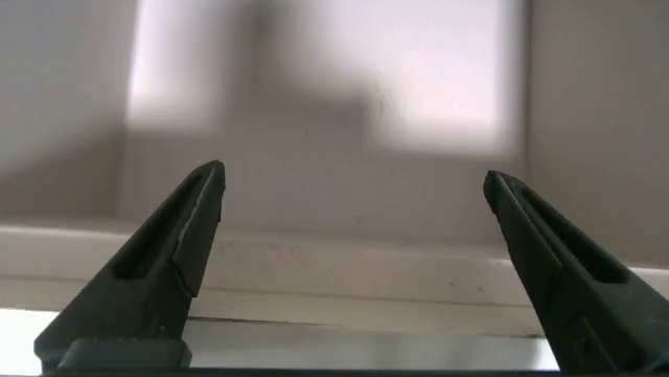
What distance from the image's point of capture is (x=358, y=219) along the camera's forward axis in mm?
273
